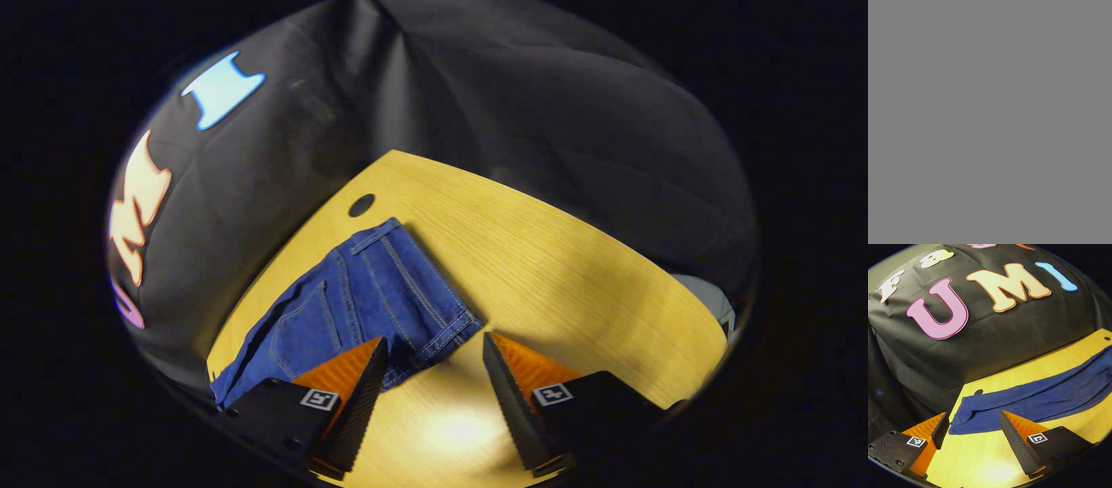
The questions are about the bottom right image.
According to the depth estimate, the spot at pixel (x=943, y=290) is 13.4 in from the camera.
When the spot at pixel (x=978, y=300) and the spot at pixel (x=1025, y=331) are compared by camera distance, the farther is the spot at pixel (x=1025, y=331).
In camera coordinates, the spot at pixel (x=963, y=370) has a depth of 22.3 in.
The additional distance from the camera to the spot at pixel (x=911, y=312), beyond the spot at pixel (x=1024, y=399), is 2.0 in.
